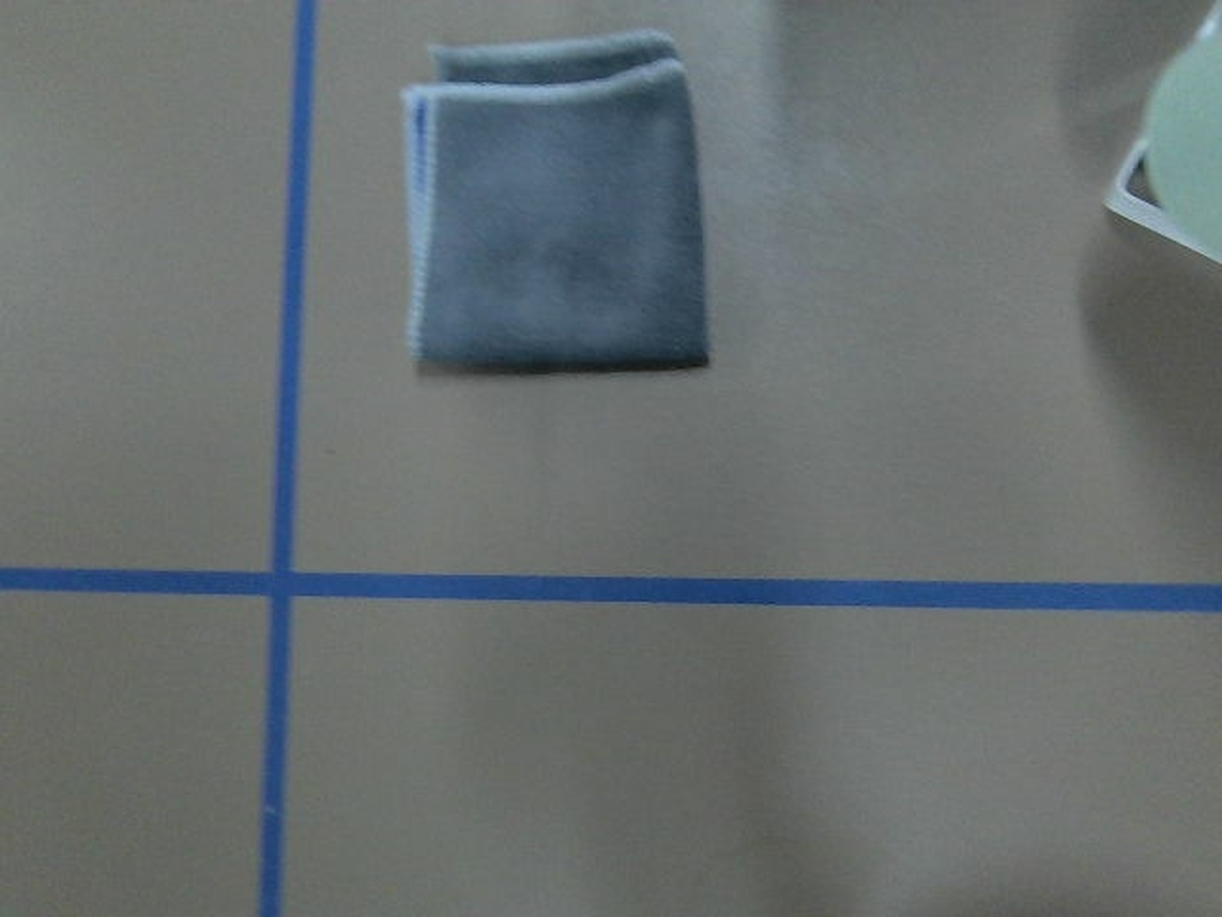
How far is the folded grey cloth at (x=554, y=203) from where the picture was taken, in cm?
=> roughly 40.0 cm
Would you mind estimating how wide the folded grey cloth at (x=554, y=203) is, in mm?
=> roughly 137 mm
